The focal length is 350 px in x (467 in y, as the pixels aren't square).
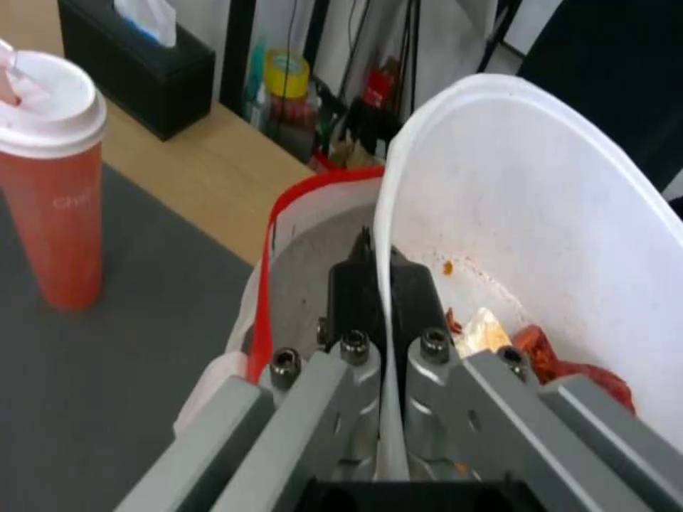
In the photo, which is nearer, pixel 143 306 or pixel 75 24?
pixel 143 306

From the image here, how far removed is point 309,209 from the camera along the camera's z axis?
0.20 meters

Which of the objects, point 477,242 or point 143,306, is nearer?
point 477,242

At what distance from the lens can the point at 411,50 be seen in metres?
2.47

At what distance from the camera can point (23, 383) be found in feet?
1.08

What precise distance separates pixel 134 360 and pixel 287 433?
387 mm

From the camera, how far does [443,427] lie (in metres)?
0.09

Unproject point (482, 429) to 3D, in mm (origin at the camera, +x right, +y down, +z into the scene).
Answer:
(30, 28, 75)

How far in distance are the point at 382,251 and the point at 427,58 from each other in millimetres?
2729

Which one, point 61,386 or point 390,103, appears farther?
point 390,103

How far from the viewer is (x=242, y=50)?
794 mm

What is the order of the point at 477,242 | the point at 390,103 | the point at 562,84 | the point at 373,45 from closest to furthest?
the point at 477,242
the point at 562,84
the point at 373,45
the point at 390,103

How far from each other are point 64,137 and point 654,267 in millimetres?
405

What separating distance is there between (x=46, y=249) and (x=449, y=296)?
1.189 feet

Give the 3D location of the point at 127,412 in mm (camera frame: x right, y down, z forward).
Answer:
(-220, 122, 351)

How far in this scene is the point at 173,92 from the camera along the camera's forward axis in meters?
0.55

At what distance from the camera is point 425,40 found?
250.1cm

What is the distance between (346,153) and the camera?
6.030 feet

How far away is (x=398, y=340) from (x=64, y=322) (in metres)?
0.42

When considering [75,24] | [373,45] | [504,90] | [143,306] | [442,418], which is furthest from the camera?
[373,45]

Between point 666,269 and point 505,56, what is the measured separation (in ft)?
8.01

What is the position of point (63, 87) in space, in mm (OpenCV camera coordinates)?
(-230, -103, 283)

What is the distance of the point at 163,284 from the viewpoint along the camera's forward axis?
0.44 meters
